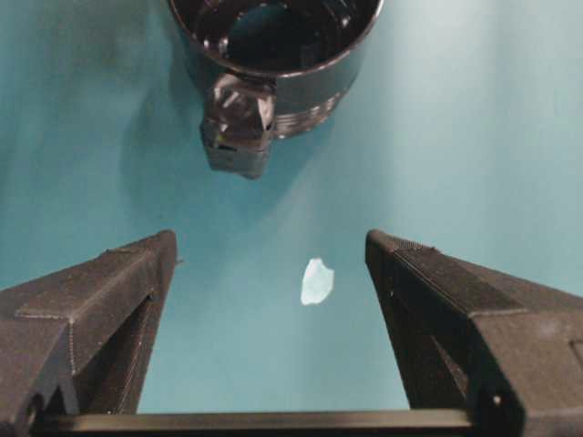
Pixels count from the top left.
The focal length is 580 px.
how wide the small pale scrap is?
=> 1.3 cm
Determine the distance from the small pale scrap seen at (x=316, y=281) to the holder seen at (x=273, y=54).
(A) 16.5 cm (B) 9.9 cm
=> B
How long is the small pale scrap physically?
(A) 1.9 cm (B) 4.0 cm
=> A
